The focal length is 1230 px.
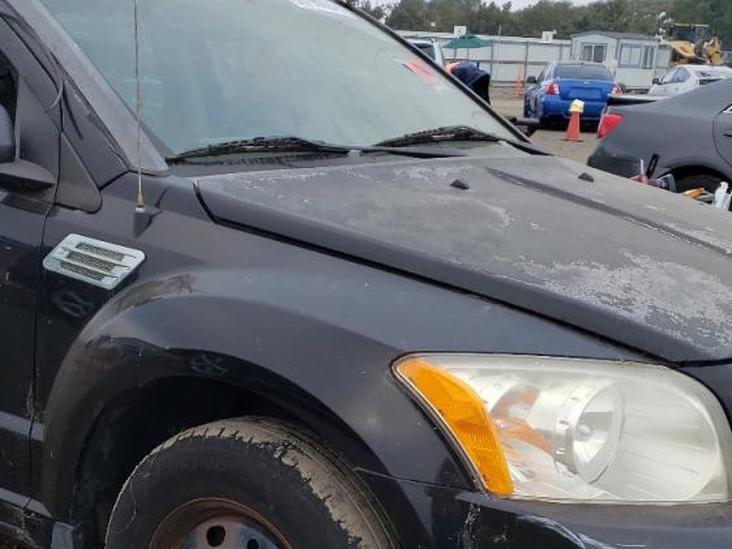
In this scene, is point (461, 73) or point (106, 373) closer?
point (106, 373)

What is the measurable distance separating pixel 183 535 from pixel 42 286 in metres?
0.66

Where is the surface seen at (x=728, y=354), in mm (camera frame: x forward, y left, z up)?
(2242, -631, -143)

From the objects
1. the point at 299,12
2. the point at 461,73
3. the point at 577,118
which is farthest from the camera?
the point at 577,118

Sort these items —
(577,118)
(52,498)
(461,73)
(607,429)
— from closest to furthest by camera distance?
(607,429)
(52,498)
(461,73)
(577,118)

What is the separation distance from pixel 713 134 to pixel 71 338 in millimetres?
6555

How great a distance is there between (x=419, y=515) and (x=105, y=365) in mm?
784

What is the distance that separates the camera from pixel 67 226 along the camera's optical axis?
2709 mm

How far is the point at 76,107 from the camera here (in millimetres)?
2784

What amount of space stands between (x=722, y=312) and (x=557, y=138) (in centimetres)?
2124

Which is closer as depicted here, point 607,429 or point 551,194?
point 607,429

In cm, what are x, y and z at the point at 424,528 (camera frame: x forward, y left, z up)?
(214, -10, -44)

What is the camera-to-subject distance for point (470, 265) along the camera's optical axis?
7.77 feet

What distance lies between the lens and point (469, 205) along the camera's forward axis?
2798mm

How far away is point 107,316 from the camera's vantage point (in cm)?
258

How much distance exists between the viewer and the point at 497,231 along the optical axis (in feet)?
8.60

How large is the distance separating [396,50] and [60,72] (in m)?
1.39

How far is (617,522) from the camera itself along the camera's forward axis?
82.0 inches

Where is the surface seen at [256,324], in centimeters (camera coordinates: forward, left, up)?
(235, 21, -9)

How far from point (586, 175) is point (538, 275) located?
1151 millimetres

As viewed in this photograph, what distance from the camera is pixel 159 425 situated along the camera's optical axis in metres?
2.67

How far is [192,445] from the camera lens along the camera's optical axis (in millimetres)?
2398

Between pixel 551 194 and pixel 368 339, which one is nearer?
pixel 368 339
